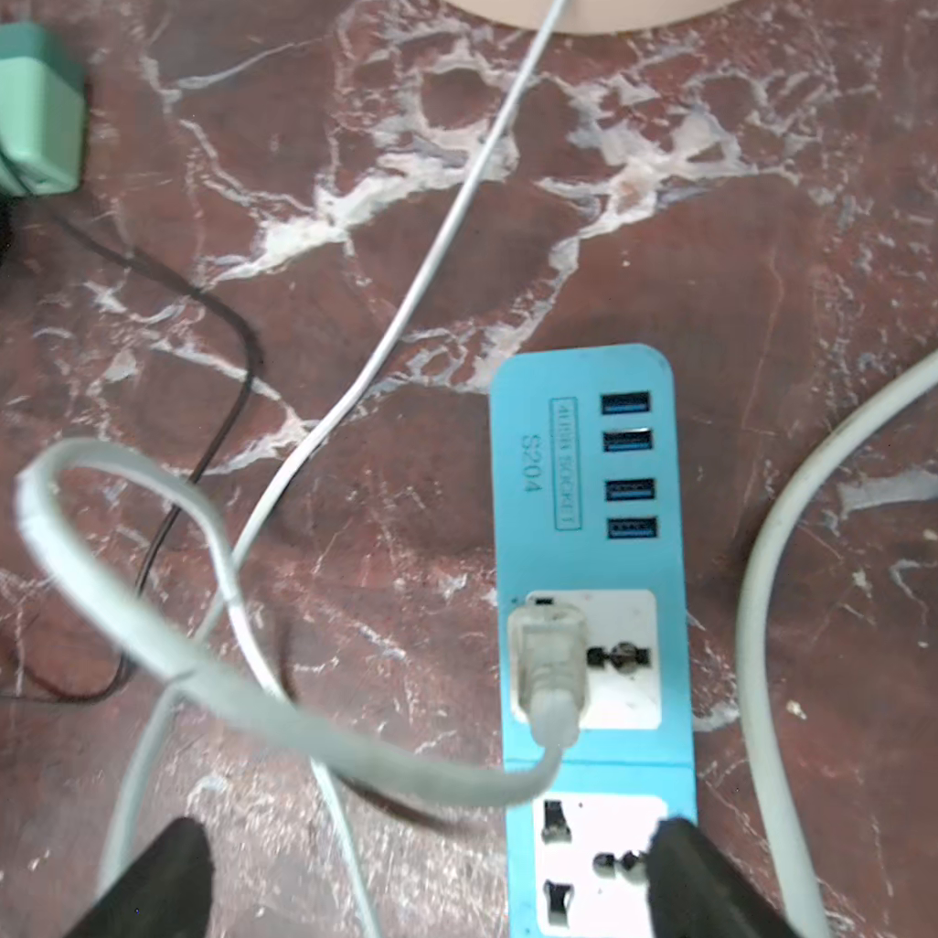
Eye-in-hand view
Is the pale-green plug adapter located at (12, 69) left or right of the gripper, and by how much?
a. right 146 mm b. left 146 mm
b

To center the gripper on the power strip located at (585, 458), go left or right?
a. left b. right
b

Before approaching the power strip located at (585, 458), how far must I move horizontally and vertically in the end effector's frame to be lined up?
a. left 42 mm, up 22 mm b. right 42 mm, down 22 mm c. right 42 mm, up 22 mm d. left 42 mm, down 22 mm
c

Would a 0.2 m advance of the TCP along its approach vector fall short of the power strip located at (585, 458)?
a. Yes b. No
b

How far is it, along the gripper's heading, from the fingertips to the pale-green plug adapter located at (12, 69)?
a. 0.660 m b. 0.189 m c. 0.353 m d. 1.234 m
b

